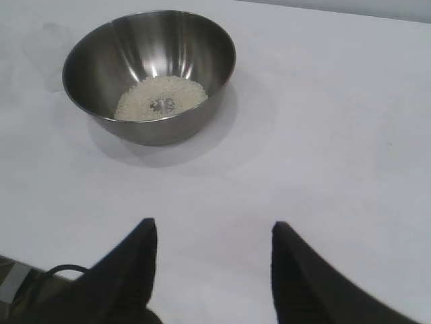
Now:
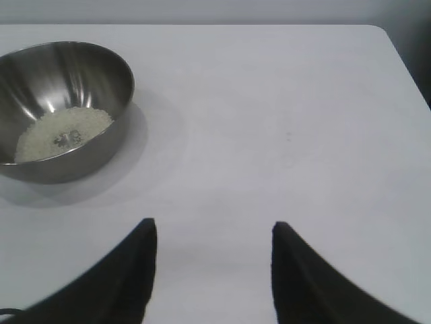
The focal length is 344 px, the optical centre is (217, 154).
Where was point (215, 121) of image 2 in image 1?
[308, 116]
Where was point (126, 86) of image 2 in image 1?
[227, 65]
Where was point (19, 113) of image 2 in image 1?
[125, 73]
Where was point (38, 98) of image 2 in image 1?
[144, 62]
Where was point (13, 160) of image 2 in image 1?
[113, 116]
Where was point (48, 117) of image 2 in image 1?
[149, 81]
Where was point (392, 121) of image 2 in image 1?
out of view
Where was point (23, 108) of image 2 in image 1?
[130, 68]
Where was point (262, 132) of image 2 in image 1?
[357, 137]
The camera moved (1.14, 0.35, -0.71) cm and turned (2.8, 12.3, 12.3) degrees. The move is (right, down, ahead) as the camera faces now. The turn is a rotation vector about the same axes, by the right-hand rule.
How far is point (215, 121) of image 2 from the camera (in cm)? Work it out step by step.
In image 1: (308, 116)
Lens distortion: small
With the camera's turn undone = (308, 116) rotated by (-2.8, -12.3, -12.3) degrees = (224, 124)
Parallax in x = 224 - 215 = 9 px, too small to triangulate
Depth ≈ 45.5 cm
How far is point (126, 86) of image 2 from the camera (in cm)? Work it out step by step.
In image 1: (227, 65)
Lens distortion: small
With the camera's turn undone = (227, 65) rotated by (-2.8, -12.3, -12.3) degrees = (135, 89)
Parallax in x = 135 - 126 = 9 px, too small to triangulate
Depth ≈ 41.0 cm
